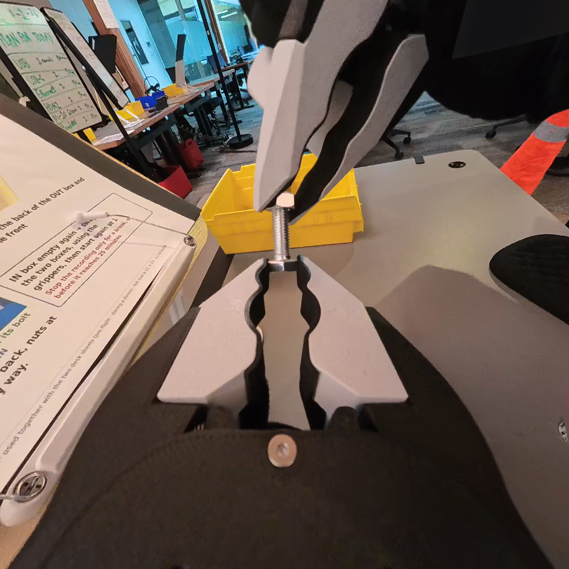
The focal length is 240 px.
Prompt: What is the depth value of the point at <429, 268>?
[A] 23 centimetres
[B] 38 centimetres
[C] 13 centimetres
[D] 64 centimetres
Response: B

Prompt: I want to know how far the point at <517, 137> is from the point at <429, 268>.
[A] 269 centimetres
[B] 147 centimetres
Response: A

Prompt: Of the point at <390, 52> and the point at <82, 70>, which lies nearer to the camera?
[A] the point at <390, 52>
[B] the point at <82, 70>
Response: A

Prompt: Distance of the point at <517, 137> from the lens?
[A] 203 centimetres
[B] 102 centimetres
Response: A

Prompt: Hey, which is nearer the camera, the point at <267, 281> or the point at <79, 179>?
[A] the point at <79, 179>
[B] the point at <267, 281>
Response: B

Prompt: Between the point at <390, 52> and the point at <289, 201>, what's the distance?
[A] 7 centimetres
[B] 5 centimetres
Response: A

Prompt: Judging from the image, how far is the point at <79, 179> from the point at <267, 281>?
[A] 45 centimetres
[B] 24 centimetres
[C] 12 centimetres
Response: B

Prompt: From this vantage point, how far off is the point at <289, 201>?
[A] 12 centimetres
[B] 22 centimetres
Response: A

